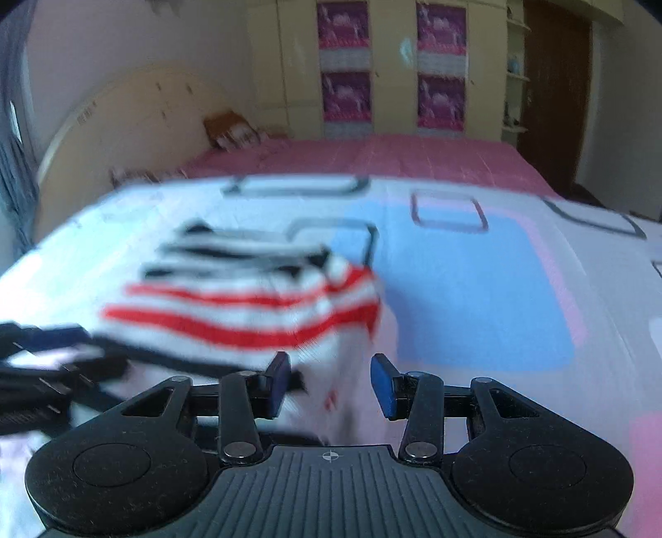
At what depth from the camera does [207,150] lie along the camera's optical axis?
1614 millimetres

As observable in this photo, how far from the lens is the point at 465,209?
0.439m

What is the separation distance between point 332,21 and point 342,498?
2.502 meters

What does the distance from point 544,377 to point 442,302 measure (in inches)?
4.88

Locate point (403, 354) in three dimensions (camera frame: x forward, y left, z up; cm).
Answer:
(24.3, -6.0, -5.5)

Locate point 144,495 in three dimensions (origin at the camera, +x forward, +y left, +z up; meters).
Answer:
(0.038, 0.033, -0.037)

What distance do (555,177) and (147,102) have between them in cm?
339.8

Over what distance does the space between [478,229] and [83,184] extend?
1.270 metres

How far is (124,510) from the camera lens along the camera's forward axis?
3.3 centimetres

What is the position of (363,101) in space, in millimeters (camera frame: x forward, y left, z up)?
(2010, -250, 1385)

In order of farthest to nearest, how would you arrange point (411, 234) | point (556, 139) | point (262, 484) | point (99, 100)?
point (556, 139)
point (99, 100)
point (411, 234)
point (262, 484)

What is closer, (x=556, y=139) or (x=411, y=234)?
(x=411, y=234)

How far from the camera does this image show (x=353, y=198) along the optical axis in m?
0.478

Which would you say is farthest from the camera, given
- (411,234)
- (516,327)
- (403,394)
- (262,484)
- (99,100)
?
(99,100)

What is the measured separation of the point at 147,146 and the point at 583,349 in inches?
63.22

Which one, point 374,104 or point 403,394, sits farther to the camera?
point 374,104

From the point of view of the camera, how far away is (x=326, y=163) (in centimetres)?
139.4

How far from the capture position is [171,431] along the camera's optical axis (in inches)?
2.27

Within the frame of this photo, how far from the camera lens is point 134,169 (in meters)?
1.095

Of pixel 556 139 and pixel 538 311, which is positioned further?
pixel 556 139

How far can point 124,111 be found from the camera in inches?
37.68

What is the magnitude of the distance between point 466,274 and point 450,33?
7.445 feet

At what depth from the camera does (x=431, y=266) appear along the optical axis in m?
0.333
